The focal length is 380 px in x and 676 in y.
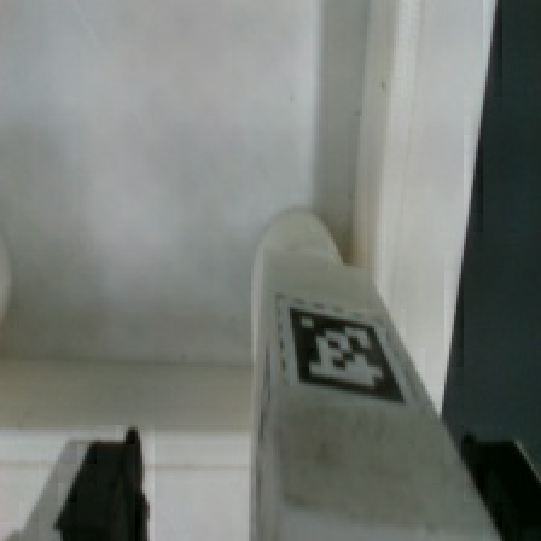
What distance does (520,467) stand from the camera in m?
0.07

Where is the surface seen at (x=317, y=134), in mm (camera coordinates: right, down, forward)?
(15, -26, 131)

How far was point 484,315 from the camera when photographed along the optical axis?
0.15m

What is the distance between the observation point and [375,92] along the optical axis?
11.7 centimetres

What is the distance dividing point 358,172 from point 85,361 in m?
0.10

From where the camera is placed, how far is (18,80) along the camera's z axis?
120 millimetres

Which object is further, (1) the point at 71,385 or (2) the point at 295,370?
(1) the point at 71,385

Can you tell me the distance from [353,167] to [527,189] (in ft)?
0.22

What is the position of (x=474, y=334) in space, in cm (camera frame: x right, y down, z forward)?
(8.0, 1.5, 15.2)

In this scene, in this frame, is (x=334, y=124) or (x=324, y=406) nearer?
(x=324, y=406)

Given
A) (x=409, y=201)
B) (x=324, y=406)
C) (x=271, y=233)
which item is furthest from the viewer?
(x=271, y=233)

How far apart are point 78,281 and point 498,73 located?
152 mm

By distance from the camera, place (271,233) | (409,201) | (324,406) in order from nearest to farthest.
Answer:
(324,406)
(409,201)
(271,233)

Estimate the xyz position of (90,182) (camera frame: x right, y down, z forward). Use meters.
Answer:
(-0.061, -0.016, 0.127)

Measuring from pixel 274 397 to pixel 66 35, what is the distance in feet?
0.32

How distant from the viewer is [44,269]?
13.1 centimetres

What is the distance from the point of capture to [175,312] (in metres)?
0.14

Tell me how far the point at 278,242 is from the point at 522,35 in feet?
0.31

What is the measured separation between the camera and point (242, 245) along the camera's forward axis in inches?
5.35

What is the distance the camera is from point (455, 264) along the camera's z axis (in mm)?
116

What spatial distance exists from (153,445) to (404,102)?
94 millimetres

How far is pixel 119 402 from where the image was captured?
0.12 metres

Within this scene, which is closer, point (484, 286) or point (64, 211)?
point (64, 211)
